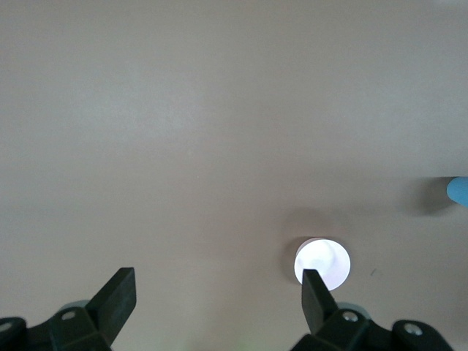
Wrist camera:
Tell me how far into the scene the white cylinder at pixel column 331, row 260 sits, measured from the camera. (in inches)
24.7
